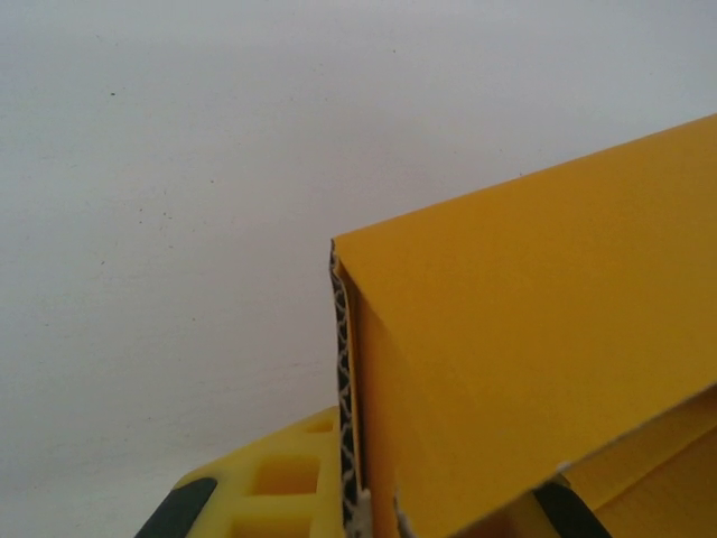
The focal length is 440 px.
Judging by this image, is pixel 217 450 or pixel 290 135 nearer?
pixel 217 450

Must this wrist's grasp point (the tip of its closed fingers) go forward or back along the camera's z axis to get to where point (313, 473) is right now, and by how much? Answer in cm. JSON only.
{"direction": "back", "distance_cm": 2.2}

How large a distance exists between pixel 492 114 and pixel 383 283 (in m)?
0.247

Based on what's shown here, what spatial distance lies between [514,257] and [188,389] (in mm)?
142

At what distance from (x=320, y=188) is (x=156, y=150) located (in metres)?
0.080

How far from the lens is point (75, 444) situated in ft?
0.506

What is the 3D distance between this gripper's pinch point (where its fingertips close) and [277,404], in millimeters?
94

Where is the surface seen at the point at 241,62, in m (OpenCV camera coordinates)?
(-0.062, -0.113, 0.240)

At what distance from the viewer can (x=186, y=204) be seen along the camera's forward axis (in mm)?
200

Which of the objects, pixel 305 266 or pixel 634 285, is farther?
pixel 305 266

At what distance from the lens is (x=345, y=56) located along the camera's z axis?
10.38 inches

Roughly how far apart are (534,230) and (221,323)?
14.1 centimetres

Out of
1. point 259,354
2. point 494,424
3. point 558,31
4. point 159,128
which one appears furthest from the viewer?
point 558,31

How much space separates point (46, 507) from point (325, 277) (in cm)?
13.2

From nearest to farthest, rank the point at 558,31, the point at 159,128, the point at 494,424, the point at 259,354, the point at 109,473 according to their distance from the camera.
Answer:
the point at 494,424 < the point at 109,473 < the point at 259,354 < the point at 159,128 < the point at 558,31

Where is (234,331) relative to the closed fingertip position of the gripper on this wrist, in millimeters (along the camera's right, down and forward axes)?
(-53, -8, 92)

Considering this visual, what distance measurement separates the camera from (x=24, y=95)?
19.7cm

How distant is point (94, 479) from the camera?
152 mm

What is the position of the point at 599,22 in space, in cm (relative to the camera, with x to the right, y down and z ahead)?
(20.2, -20.2, 35.8)

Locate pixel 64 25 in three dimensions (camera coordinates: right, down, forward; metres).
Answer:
(-0.145, -0.121, 0.216)

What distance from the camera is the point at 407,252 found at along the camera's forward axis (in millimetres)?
77

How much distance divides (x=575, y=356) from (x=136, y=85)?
0.759 ft

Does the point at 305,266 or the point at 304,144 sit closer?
the point at 305,266

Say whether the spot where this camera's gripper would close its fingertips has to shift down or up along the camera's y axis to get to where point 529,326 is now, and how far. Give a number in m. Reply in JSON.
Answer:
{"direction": "up", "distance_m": 0.026}

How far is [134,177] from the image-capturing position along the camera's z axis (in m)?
0.198

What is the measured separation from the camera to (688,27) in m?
0.390

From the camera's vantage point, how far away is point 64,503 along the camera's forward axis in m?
0.147
